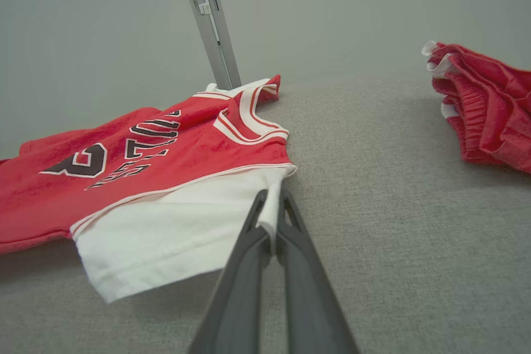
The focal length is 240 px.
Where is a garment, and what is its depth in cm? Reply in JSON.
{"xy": [511, 107], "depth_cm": 15.7}
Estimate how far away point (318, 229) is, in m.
0.18
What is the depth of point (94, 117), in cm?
81.1
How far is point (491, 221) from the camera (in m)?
0.16
